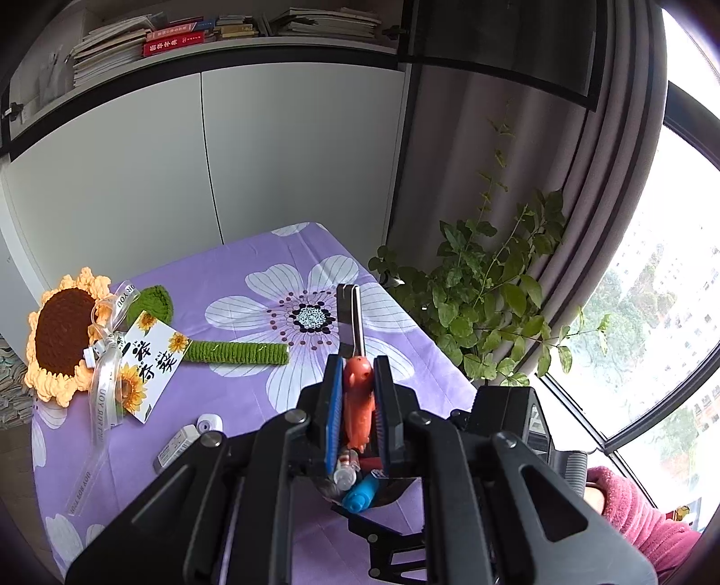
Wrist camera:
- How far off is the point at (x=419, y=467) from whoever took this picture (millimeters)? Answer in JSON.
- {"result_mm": 68}
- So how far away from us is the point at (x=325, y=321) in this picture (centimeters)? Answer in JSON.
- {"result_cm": 33}
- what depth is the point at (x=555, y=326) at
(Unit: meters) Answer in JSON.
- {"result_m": 0.58}
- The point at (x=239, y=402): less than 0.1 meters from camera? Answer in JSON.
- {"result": false}
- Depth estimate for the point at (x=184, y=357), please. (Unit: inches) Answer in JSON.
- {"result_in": 10}
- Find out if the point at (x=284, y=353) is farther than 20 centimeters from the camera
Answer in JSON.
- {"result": true}
